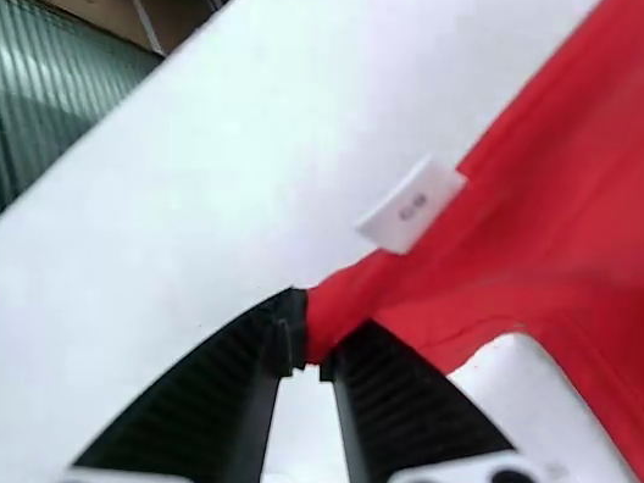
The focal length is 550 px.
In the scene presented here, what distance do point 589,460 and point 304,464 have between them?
149mm

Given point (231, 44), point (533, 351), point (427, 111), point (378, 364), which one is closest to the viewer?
point (378, 364)

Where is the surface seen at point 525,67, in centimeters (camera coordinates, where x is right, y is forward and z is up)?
(10.7, 28.7, 9.2)

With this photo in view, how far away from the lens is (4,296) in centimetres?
48.1

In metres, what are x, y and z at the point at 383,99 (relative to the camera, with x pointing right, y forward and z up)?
(0.037, 0.327, 0.085)

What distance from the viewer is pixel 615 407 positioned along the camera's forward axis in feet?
0.743

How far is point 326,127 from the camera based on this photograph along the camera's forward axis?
1.128ft

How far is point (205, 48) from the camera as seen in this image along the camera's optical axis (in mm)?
410

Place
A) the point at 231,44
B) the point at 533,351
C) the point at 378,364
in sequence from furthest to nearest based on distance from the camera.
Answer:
1. the point at 231,44
2. the point at 533,351
3. the point at 378,364

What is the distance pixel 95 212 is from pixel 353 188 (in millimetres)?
227

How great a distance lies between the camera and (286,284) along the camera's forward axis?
0.338m

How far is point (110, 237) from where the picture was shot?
426 mm

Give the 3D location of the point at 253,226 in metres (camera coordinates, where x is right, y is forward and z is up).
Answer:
(-0.045, 0.359, 0.010)

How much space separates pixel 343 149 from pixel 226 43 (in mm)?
137

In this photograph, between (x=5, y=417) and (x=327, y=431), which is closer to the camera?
(x=327, y=431)

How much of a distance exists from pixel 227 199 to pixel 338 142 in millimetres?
89

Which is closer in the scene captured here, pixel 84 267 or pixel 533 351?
pixel 533 351

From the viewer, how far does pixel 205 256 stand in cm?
37.5

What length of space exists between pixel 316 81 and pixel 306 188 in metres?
0.071

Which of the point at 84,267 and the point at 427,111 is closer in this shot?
the point at 427,111

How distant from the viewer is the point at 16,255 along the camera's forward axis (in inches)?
19.02

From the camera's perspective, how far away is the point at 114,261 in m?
0.419

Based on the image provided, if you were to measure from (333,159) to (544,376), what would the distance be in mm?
170
